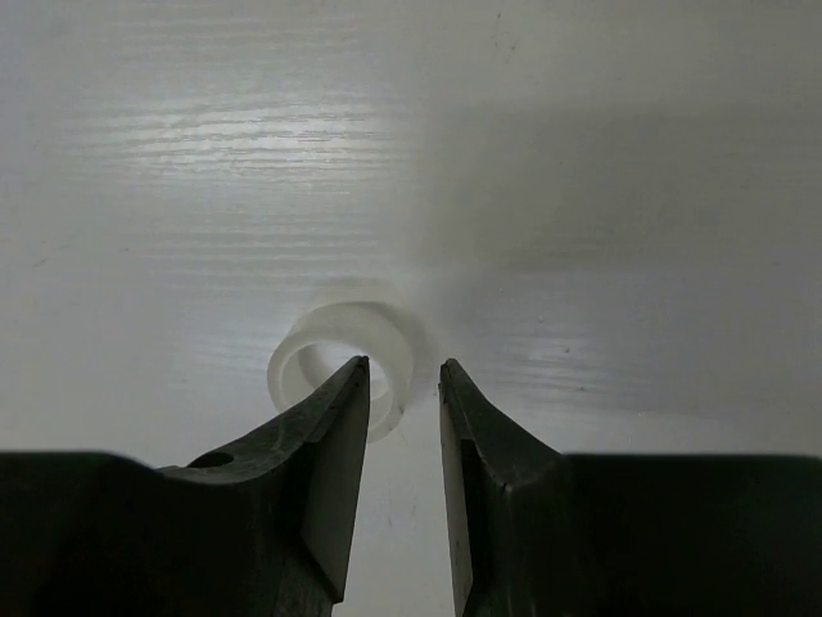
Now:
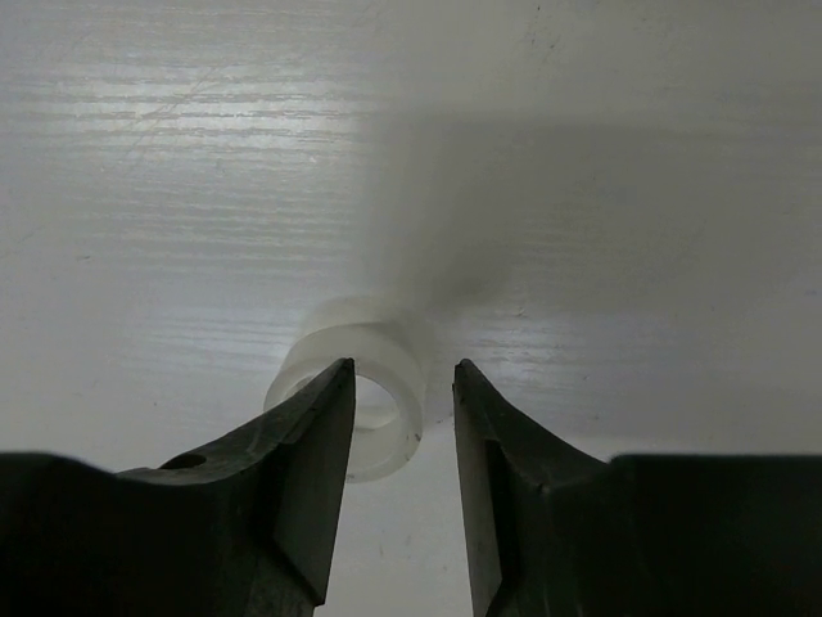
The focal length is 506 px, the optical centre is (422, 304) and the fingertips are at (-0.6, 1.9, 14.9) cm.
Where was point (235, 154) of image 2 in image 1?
[248, 155]
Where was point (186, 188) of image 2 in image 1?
[208, 185]
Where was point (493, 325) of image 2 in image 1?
[480, 304]
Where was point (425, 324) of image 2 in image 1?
[417, 306]
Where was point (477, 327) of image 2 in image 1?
[466, 307]
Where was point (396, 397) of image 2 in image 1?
[391, 371]
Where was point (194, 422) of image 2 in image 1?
[213, 399]
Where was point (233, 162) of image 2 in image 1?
[246, 162]
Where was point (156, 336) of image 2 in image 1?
[180, 316]
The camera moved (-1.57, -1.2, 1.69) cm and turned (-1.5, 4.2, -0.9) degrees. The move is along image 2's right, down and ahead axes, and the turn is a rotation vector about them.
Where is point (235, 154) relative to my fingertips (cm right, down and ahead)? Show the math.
In image 1: (248, 155)
Lens distortion: small
Without the rotation = (248, 155) rotated by (1.5, -4.2, 0.9) degrees = (206, 133)
Parallax in x = 206 - 235 = -29 px
Pixels from centre = 206 - 422 = -216 px
Depth = (focal length × move right - pixels from centre × move ahead) / parallax = (506 × (-1.57) - (-216) × 1.69) / (-29) = (-794.42 - (-365.04)) / (-29) = -429.38 / (-29) = 14.8 cm
Right of the camera = (x - centre x) × depth / focal length = (235 - 422) × 14.8 / 506 = -5.5 cm
Down from the camera = (y - centre y) × depth / focal length = (154 - 304) × 14.8 / 506 = -4.4 cm
From the fingertips = (right, down, depth) - fingertips = (-5.5, -4.4, 14.8) - (-0.6, 1.9, 14.9) = (-4.9, -6.3, -0.1) cm
Between the fingers? no
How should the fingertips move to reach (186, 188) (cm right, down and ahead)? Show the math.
In image 1: (208, 185)
Lens distortion: small
Without the rotation = (208, 185) rotated by (1.5, -4.2, 0.9) degrees = (163, 163)
Parallax in y = 163 - 188 = -25 px
Pixels from centre = 163 - 304 = -141 px
Depth = (focal length × move down - pixels from centre × move ahead) / parallax = (506 × (-1.2) - (-141) × 1.69) / (-25) = (-607.2 - (-238.29)) / (-25) = -368.91 / (-25) = 14.8 cm
Right of the camera = (x - centre x) × depth / focal length = (186 - 422) × 14.8 / 506 = -6.9 cm
Down from the camera = (y - centre y) × depth / focal length = (188 - 304) × 14.8 / 506 = -3.4 cm
From the fingertips = (right, down, depth) - fingertips = (-6.9, -3.4, 14.8) - (-0.6, 1.9, 14.9) = (-6.3, -5.3, -0.1) cm
Between the fingers? no
